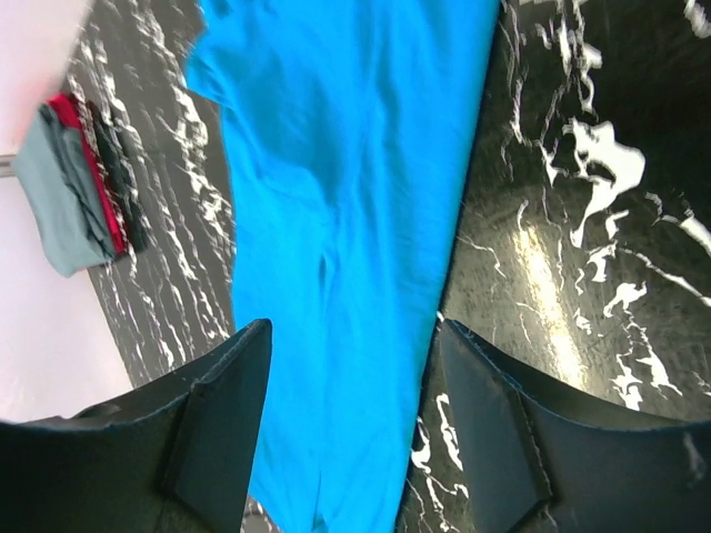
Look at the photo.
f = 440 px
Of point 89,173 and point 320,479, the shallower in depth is point 320,479.
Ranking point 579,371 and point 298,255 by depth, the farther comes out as point 298,255.
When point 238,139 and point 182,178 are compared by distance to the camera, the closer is point 238,139.
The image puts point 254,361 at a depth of 4.9 in.
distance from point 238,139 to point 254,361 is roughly 10.3 in
